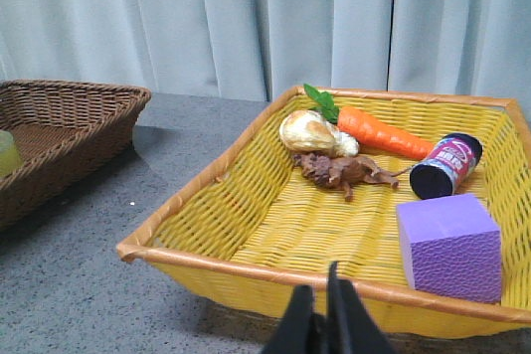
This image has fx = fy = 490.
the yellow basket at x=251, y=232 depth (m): 0.45
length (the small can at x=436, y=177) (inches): 3
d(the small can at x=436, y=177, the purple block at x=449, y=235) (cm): 17
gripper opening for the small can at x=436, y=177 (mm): 42
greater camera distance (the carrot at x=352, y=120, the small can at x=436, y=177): carrot
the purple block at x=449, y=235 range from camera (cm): 33
